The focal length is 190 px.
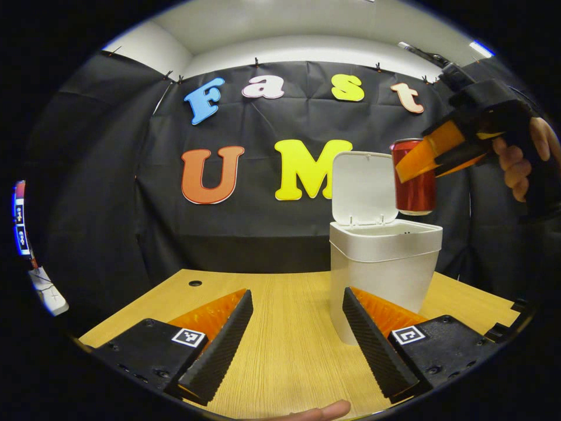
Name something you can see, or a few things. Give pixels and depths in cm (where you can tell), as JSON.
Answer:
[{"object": "wooden table", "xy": [290, 351], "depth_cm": 26.0}, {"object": "white desktop bin", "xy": [383, 266], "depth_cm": 22.5}, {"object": "red pop can", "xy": [414, 190]}, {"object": "screen", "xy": [20, 219]}]

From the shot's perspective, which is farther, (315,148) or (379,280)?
(315,148)

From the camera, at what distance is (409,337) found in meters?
0.05

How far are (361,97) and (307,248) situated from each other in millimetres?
900

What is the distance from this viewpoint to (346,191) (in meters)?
0.40

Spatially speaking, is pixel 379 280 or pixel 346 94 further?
pixel 346 94

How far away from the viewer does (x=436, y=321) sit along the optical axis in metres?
0.06

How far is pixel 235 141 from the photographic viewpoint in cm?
74.5

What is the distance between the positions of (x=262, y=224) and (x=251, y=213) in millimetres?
64

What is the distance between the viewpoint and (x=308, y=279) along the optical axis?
2.074ft

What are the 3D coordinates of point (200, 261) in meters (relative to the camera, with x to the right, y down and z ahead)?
(-0.344, 0.242, 0.719)

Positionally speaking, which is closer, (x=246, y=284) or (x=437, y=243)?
(x=437, y=243)

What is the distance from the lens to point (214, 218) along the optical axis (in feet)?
2.35

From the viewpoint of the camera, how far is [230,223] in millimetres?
715

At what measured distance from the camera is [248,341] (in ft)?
0.96

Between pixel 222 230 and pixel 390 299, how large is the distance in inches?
24.94

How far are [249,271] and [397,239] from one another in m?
0.62

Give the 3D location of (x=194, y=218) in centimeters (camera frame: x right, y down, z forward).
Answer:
(-35.5, 3.4, 71.6)
